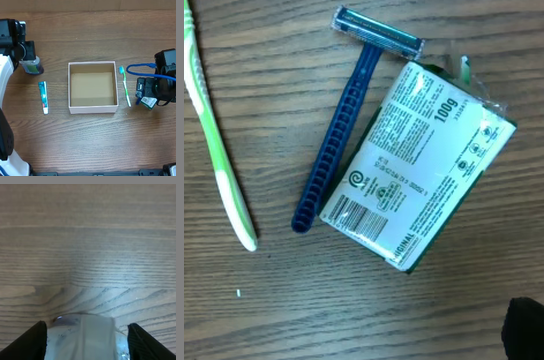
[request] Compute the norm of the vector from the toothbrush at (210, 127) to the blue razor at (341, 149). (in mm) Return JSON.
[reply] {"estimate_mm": 70}
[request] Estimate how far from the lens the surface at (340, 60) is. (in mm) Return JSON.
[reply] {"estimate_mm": 191}
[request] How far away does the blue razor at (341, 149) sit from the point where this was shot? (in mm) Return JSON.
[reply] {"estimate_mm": 193}
